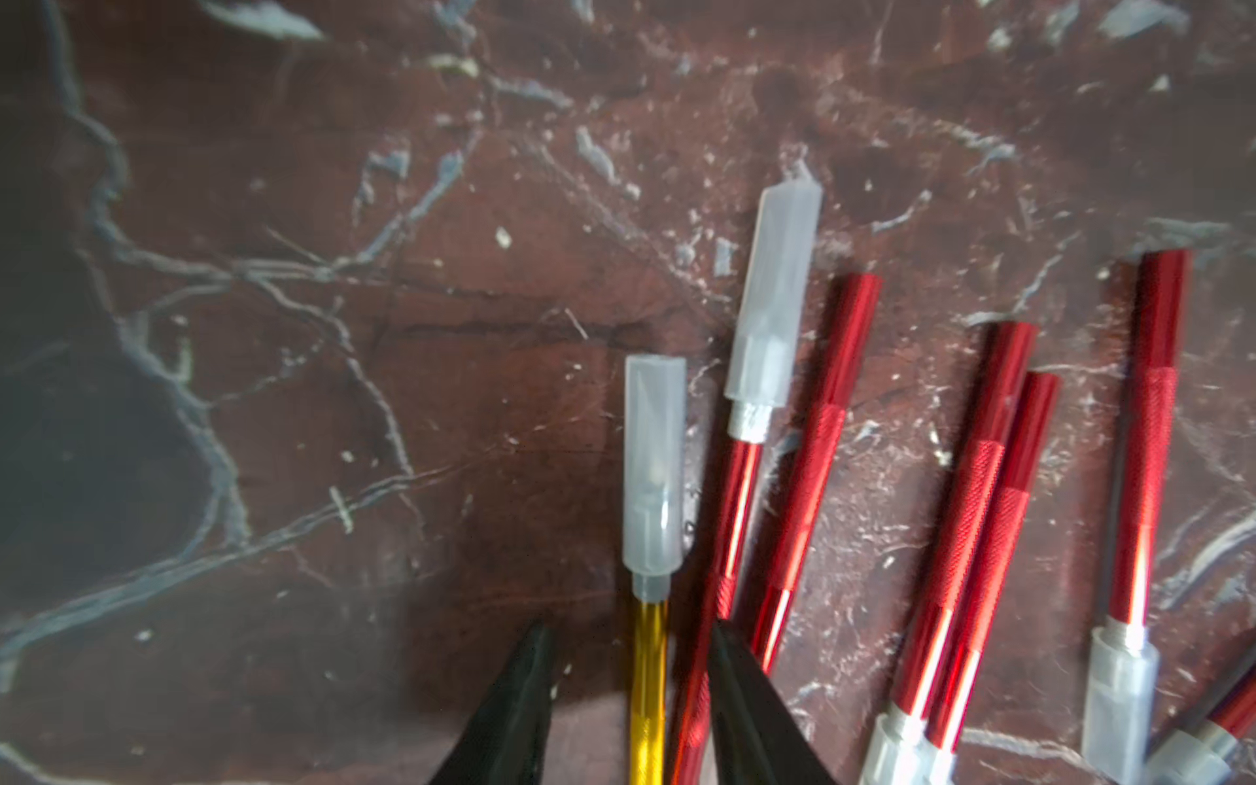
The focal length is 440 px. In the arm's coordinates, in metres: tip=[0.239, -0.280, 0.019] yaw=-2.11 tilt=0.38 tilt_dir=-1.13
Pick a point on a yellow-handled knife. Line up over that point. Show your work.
Yellow-handled knife: at (647, 679)
Spot straight below the gripper: (619, 622)
Error right in the picture ≈ 0.004 m
Error up in the picture ≈ -0.009 m
Picture right, in the arm's axes = (cos(yaw), sin(yaw)) = (cos(-2.11), sin(-2.11)) = (-0.513, -0.858)
Picture up, in the arm's axes = (-sin(yaw), cos(yaw)) = (0.858, -0.513)
Move = error right × picture right + error up × picture up = 0.004 × (-0.513, -0.858) + (-0.009) × (0.858, -0.513) = (-0.010, 0.001) m
Goal = tip + move = (0.239, -0.280) + (-0.010, 0.001) = (0.229, -0.279) m
Distance to move = √((-0.010)² + 0.001²) = 0.010 m
Lined up already (within 0.02 m)? 0.010 < 0.02, so yes
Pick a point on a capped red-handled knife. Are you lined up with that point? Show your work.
Capped red-handled knife: at (738, 510)
Spot straight below the gripper: (619, 622)
Error right in the picture ≈ 0.024 m
Error up in the picture ≈ 0.026 m
Picture right, in the arm's axes = (cos(yaw), sin(yaw)) = (cos(-2.11), sin(-2.11)) = (-0.513, -0.858)
Picture up, in the arm's axes = (-sin(yaw), cos(yaw)) = (0.858, -0.513)
Move = error right × picture right + error up × picture up = 0.024 × (-0.513, -0.858) + 0.026 × (0.858, -0.513) = (0.010, -0.034) m
Goal = tip + move = (0.239, -0.280) + (0.010, -0.034) = (0.249, -0.314) m
Distance to move = √(0.010² + (-0.034)²) = 0.035 m
Lined up (within 0.02 m)? 0.035 ≥ 0.02, so no
